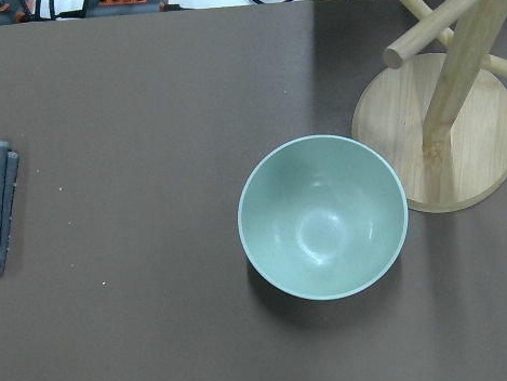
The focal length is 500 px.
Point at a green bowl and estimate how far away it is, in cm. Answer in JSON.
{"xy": [321, 215], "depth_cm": 44.1}
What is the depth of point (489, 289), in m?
0.432
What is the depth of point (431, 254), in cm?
44.0
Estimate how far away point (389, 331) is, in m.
0.430
